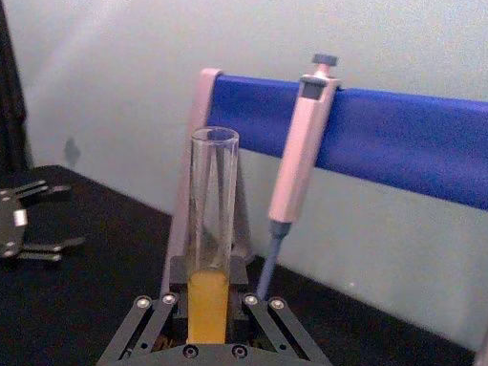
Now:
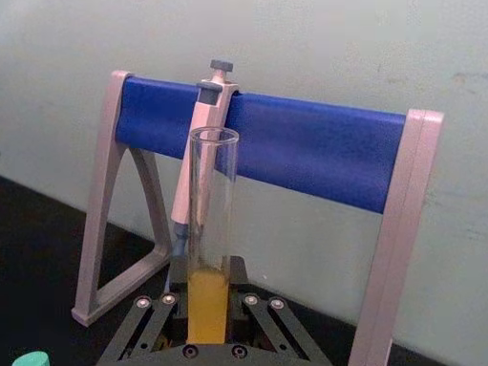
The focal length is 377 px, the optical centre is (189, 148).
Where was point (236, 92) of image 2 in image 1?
[338, 87]
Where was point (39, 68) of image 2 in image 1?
[120, 70]
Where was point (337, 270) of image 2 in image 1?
[438, 281]
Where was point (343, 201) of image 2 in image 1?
[465, 202]
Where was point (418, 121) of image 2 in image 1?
out of view
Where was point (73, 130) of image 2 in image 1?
[151, 130]
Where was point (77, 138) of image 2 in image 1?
[156, 137]
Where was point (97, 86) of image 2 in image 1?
[178, 86]
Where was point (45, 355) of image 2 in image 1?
hidden
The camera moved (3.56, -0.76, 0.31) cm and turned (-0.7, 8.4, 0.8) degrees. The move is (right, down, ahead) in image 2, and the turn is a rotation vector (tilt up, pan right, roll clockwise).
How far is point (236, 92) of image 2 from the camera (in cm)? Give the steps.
Same point in image 1: (338, 87)
Lens distortion: small
Without the rotation = (338, 87) rotated by (0.7, -8.4, -0.8) degrees = (277, 83)
Shift in x = 277 - 236 = 41 px
Pixels from centre = 277 - 189 = 88 px
Depth = (focal length · move right - pixels from centre · move ahead) / shift = (377 · 3.56 - 88 · 0.31) / 41 = (1342.12 - 27.28) / 41 = 1314.84 / 41 = 32.1 cm
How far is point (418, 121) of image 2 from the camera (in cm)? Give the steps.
Same point in image 1: out of view, so can't triangulate
Depth ≈ 23.9 cm
